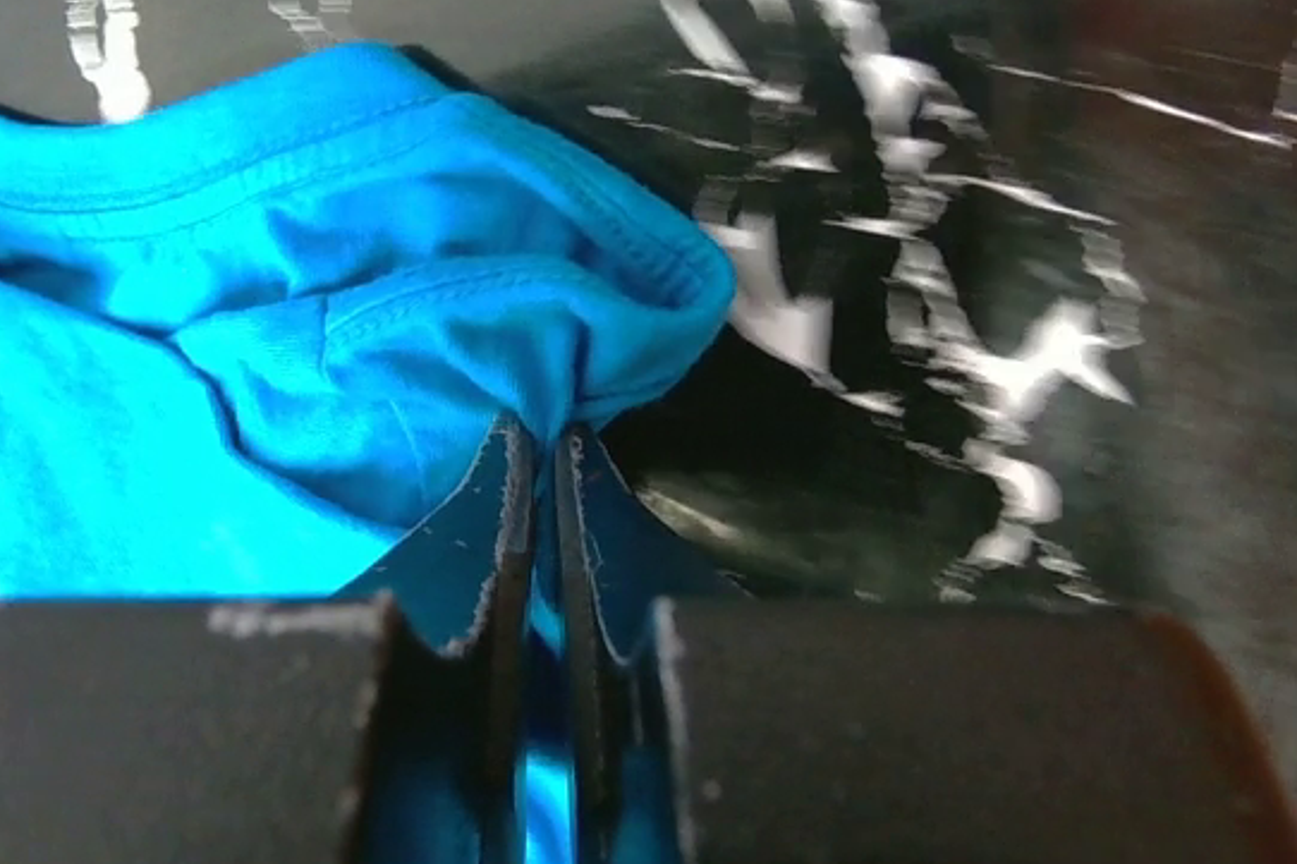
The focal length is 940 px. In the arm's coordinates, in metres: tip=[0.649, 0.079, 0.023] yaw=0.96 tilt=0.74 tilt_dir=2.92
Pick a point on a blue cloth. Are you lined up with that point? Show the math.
Blue cloth: pixel (180, 353)
Going straight down, the gripper lands at: (544, 438)
Gap right in the image ≈ -0.066 m
Gap up in the image ≈ 0.010 m
Image right, in the arm's axes = (cos(yaw), sin(yaw)) = (cos(0.96), sin(0.96)) = (0.574, 0.819)
Image up, in the arm's axes = (-sin(yaw), cos(yaw)) = (-0.819, 0.574)
Move = gap right × image right + gap up × image up = -0.066 × (0.574, 0.819) + 0.010 × (-0.819, 0.574) = (-0.046, -0.048) m
New position = tip + move = (0.649, 0.079) + (-0.046, -0.048) = (0.603, 0.031) m
Length of the move = √((-0.046)² + (-0.048)²) = 0.066 m
Lined up (within 0.02 m)? 0.066 ≥ 0.02, so no
